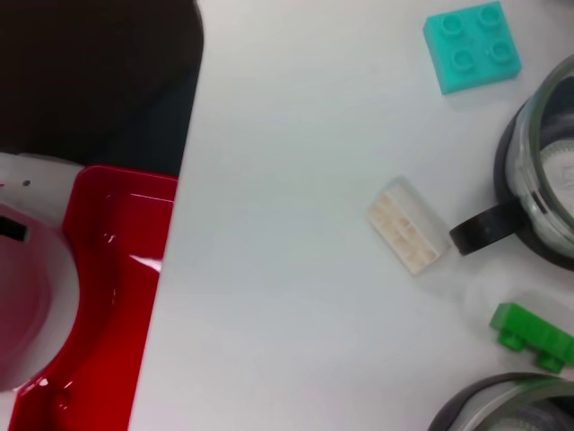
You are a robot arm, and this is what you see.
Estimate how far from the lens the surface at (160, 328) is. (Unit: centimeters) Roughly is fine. 21 cm.
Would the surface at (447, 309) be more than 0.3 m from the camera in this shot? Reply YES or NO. NO.
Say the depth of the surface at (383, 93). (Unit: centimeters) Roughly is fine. 23 cm.
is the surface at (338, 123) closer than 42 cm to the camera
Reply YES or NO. YES.
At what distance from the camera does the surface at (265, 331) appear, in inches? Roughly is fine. 8 in.
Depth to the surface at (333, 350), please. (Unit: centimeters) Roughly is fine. 21 cm.
